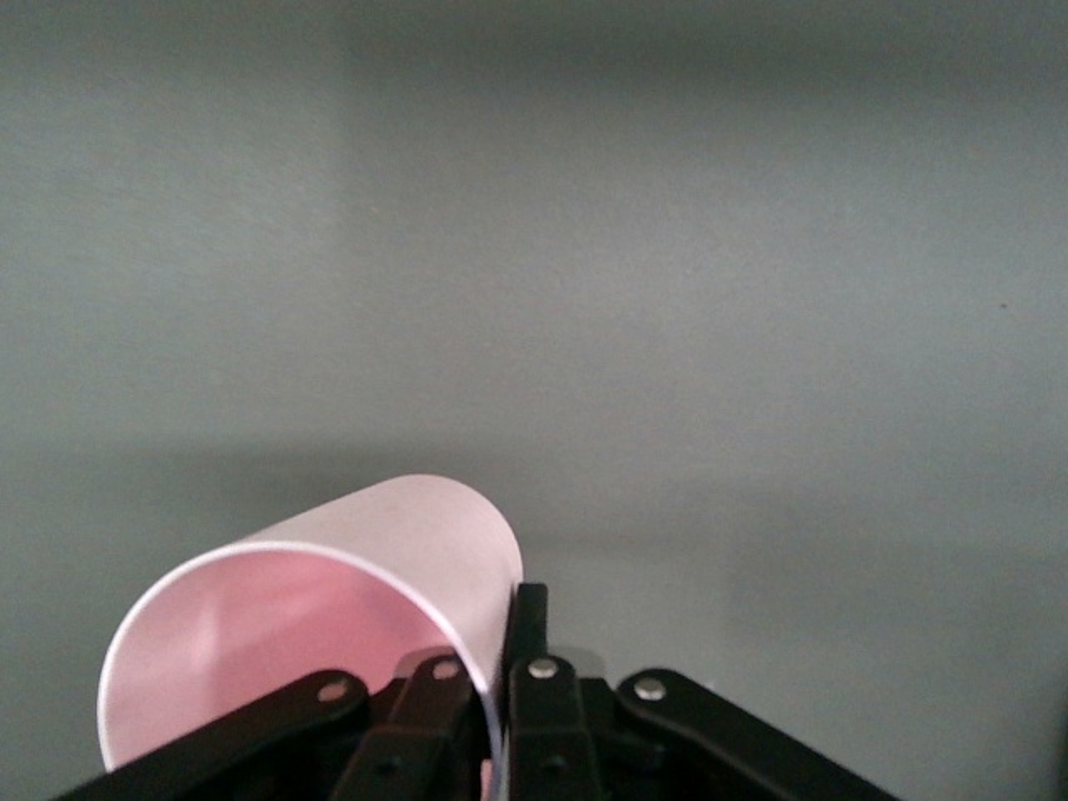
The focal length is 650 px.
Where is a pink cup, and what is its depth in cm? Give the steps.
Position in the image: (406, 566)
Edge pixels: (122, 623), (505, 621)
Size in pixels = √((505 − 122)² + (623 − 621)²) = 383 px
Physical size ≈ 7.9 cm
Distance from the camera = focal length × physical size / size in pixels = 650 × 7.9 / 383 = 13.4 cm
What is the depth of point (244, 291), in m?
0.321
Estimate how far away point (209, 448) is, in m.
0.329
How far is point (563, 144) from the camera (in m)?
0.317
